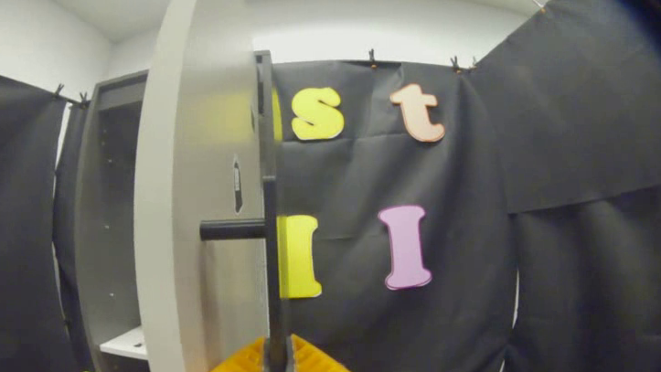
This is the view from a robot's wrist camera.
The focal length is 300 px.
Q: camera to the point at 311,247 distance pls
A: 34.6 in.
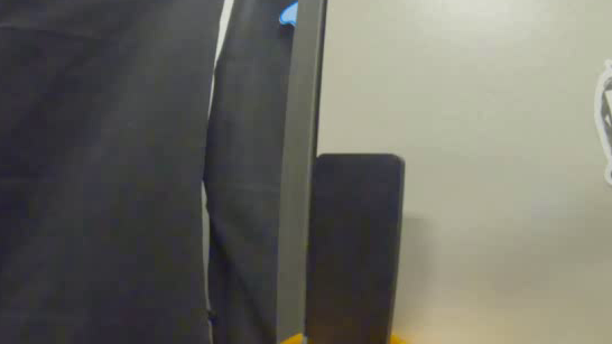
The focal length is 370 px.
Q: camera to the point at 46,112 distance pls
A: 26.3 in.
